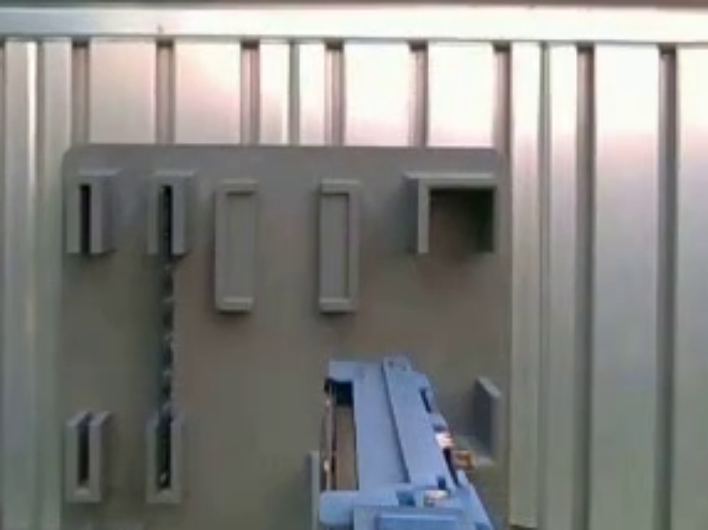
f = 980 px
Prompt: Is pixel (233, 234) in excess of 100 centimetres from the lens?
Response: no

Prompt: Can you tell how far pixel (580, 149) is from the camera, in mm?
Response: 466 millimetres

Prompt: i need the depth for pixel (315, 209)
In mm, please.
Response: 449 millimetres

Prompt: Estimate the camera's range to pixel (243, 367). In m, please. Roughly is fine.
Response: 0.46 metres

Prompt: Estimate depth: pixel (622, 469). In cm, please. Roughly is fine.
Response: 48 centimetres

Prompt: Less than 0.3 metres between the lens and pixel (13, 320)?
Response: no

